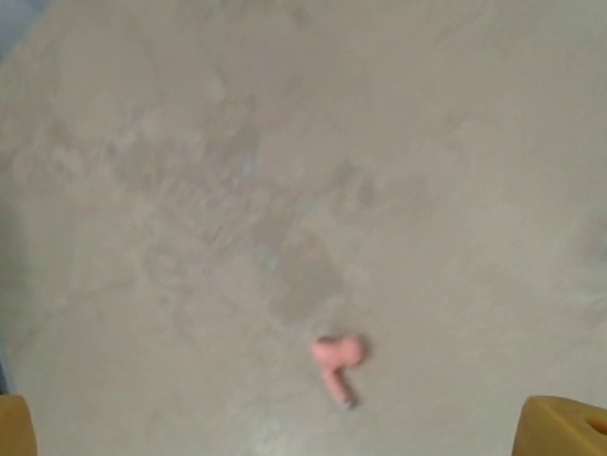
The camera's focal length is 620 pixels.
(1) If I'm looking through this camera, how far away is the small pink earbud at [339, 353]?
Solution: The small pink earbud at [339, 353] sits about 28.0 centimetres away.
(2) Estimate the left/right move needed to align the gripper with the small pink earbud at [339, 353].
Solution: Roughly 2.7 centimetres right for the small pink earbud at [339, 353].
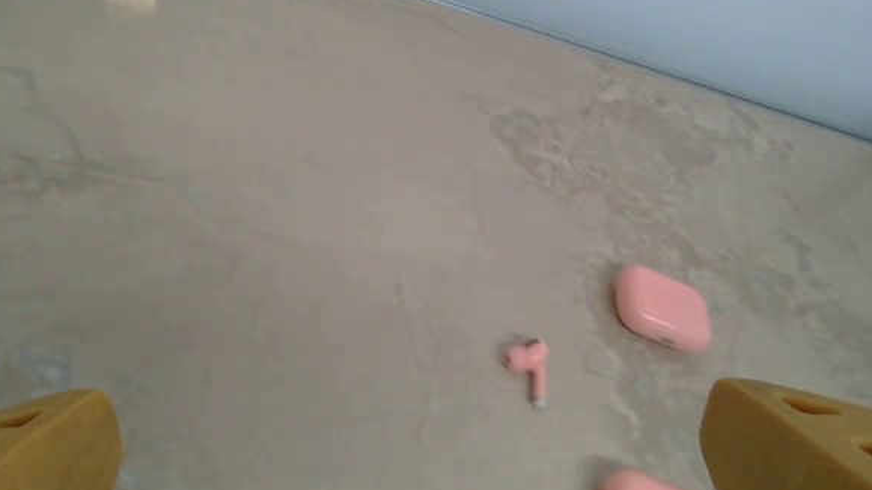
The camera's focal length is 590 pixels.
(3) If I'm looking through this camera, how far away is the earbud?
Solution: The earbud sits about 29.7 centimetres away.
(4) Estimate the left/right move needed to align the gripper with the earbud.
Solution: Roughly 5.8 centimetres right for the earbud.
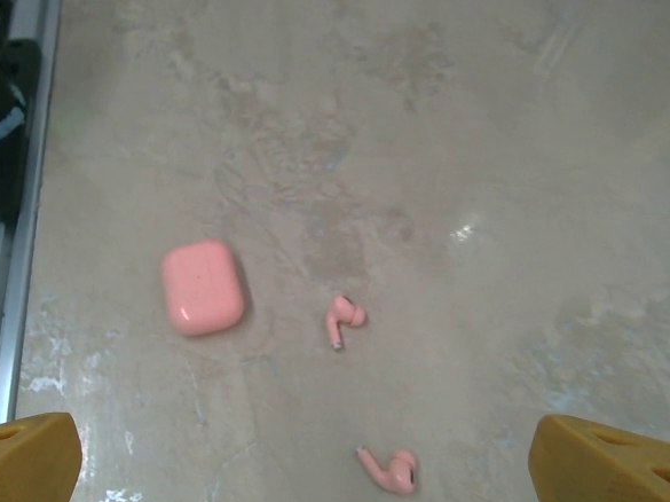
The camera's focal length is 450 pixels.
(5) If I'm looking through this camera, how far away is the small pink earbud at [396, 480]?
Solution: The small pink earbud at [396, 480] sits about 22.3 centimetres away.
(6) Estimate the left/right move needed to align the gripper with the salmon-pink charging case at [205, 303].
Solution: Roughly 6.0 centimetres left for the salmon-pink charging case.
